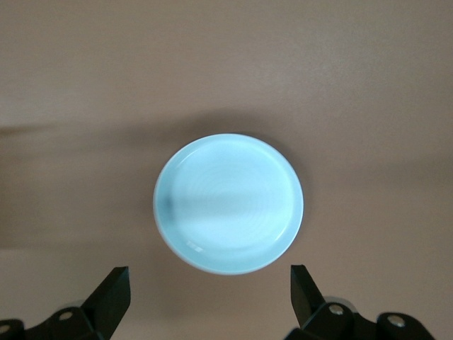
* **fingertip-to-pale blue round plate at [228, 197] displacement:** Right by 1.3 centimetres / up by 0.3 centimetres / forward by 19.0 centimetres
